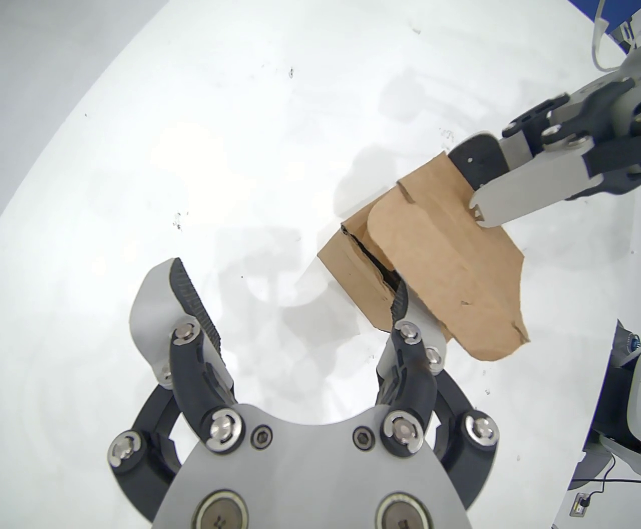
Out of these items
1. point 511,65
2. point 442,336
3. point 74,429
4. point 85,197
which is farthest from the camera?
point 511,65

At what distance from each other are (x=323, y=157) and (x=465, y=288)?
0.554 feet

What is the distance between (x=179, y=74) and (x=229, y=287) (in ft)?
0.65

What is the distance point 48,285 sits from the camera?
0.558 feet

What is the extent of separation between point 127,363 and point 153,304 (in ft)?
0.46

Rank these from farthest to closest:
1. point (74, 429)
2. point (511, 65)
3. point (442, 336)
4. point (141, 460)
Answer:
point (511, 65)
point (74, 429)
point (442, 336)
point (141, 460)

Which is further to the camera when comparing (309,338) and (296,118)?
(296,118)

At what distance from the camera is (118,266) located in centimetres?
18.0

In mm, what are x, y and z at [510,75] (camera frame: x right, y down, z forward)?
(238, -236, 262)

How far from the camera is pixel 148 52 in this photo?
204 millimetres

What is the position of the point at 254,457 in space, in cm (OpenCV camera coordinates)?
(-1.4, 4.4, 5.5)

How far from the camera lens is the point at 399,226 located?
0.359ft

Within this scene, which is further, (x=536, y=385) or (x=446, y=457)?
(x=536, y=385)

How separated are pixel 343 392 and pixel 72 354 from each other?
0.684 ft

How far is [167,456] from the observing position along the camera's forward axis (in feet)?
0.23

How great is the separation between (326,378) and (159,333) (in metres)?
0.15

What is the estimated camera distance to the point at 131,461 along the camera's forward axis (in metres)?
0.06

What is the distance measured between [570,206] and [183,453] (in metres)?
0.45

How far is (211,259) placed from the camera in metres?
0.19

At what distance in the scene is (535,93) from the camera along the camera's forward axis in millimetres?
265

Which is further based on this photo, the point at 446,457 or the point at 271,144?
the point at 271,144

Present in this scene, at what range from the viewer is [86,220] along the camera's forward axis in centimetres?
18.0

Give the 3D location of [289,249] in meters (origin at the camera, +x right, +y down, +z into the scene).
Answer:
(-0.019, -0.018, 0.201)
